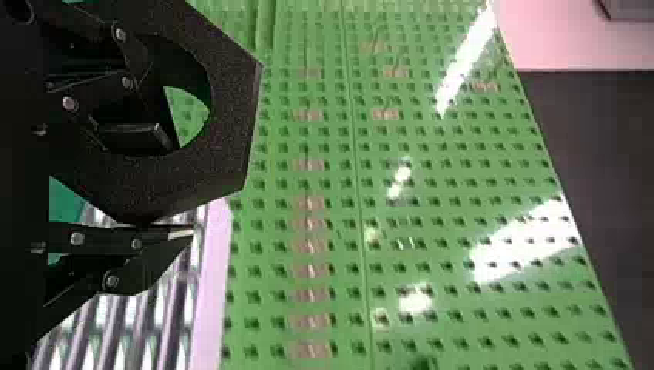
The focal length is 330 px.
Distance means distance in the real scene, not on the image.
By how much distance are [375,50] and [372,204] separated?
501 millimetres

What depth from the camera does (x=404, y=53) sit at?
981 mm

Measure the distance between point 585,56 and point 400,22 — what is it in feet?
2.359

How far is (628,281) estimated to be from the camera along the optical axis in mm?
828

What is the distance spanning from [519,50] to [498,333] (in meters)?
1.013

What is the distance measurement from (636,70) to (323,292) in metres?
1.393

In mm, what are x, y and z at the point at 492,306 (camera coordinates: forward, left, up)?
(667, -331, -238)

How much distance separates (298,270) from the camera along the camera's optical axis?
682 mm

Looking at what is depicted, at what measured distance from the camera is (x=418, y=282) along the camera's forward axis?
0.682 metres

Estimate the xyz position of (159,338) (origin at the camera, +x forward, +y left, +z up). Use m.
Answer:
(0.472, 0.242, -0.215)

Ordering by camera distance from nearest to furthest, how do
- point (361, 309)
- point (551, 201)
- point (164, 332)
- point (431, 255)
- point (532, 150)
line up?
1. point (164, 332)
2. point (361, 309)
3. point (431, 255)
4. point (551, 201)
5. point (532, 150)

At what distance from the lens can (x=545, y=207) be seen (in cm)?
77.1

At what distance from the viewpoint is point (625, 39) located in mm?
1249

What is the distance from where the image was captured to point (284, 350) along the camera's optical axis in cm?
61.6

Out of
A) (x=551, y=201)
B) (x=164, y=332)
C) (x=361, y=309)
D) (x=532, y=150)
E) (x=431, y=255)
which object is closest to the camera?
(x=164, y=332)

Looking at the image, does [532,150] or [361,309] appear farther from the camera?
[532,150]

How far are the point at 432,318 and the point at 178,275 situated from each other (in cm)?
47.5

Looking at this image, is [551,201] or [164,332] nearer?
[164,332]

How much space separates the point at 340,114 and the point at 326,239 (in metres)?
0.339

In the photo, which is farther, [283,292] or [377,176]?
[377,176]

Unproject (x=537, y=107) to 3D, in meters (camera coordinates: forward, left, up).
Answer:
(1.078, -0.682, 0.265)

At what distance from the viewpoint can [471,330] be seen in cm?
64.4

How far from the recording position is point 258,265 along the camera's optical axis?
68.4 centimetres
